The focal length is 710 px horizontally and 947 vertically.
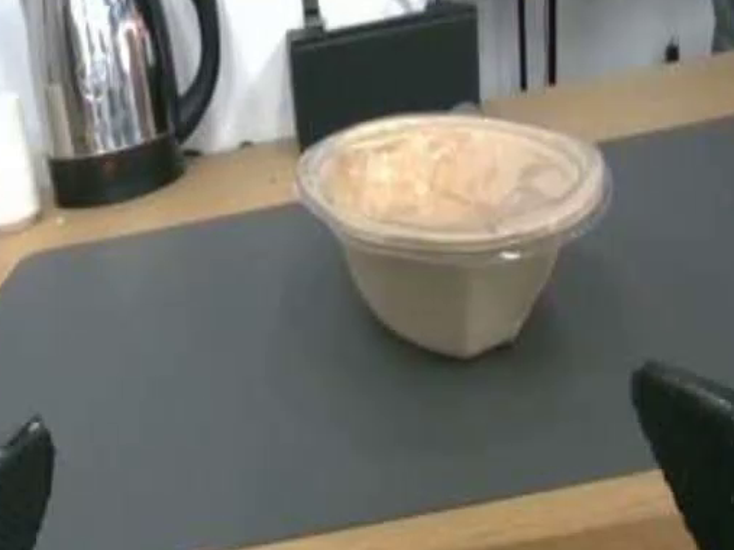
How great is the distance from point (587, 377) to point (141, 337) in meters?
0.255

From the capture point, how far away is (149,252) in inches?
22.25

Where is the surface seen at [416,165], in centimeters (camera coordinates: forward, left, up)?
(46.5, -3.0, 5.1)

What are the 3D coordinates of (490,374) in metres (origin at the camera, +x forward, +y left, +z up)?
(0.351, -0.059, -0.037)

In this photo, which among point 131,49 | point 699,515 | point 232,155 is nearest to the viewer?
point 699,515

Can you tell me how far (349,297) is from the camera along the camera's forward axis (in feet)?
1.449

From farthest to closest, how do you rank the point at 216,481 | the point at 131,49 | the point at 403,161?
the point at 131,49 → the point at 403,161 → the point at 216,481

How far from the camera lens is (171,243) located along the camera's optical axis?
573mm

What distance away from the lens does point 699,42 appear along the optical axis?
2.659m

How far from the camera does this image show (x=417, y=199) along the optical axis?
1.480 feet

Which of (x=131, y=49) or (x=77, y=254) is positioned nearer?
(x=77, y=254)

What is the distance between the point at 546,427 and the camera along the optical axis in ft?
1.013

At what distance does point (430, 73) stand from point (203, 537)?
0.572 metres

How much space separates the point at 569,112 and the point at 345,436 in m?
0.550

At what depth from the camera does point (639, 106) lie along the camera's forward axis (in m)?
0.765

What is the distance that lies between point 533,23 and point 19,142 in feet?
8.324

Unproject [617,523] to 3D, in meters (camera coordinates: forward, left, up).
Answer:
(0.254, -0.087, -0.066)

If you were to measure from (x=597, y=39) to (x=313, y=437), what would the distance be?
8.756ft

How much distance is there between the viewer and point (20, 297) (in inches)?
20.02

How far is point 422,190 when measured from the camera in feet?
1.489

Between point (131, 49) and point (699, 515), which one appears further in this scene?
point (131, 49)

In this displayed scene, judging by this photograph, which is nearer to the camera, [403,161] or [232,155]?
[403,161]

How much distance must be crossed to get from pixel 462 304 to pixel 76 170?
517 mm
